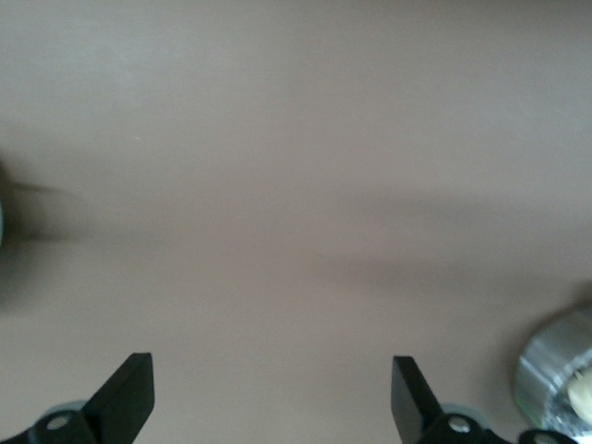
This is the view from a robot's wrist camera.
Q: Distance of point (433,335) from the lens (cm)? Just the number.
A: 56.3
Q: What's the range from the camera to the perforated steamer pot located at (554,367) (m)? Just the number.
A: 0.513
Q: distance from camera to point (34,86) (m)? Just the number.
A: 0.490
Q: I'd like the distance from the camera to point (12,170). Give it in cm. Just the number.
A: 51.5
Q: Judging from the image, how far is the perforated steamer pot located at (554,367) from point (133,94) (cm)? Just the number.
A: 62.9
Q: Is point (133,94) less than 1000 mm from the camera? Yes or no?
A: Yes.
